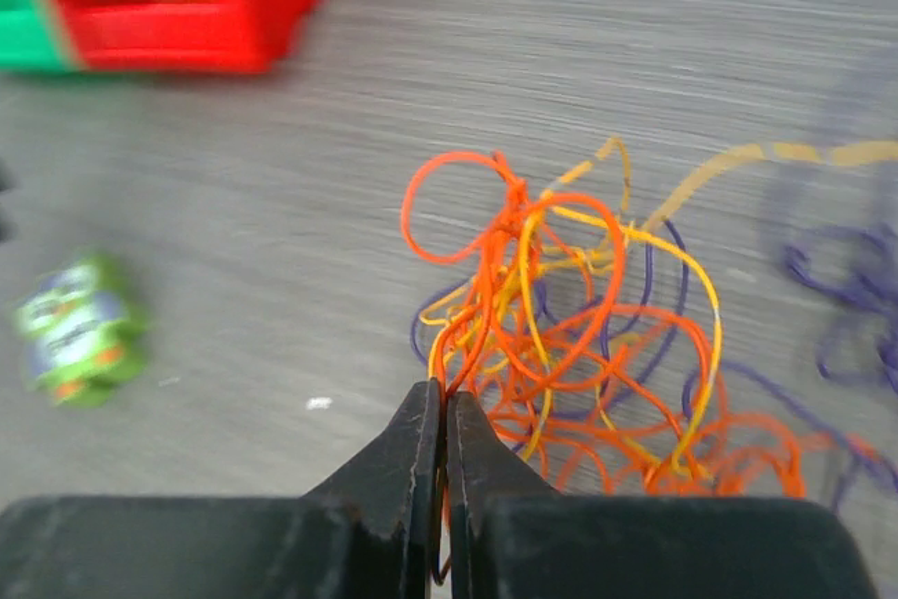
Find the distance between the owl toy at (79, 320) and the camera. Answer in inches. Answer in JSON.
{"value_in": 11}
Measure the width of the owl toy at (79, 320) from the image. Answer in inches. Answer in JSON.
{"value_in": 2}
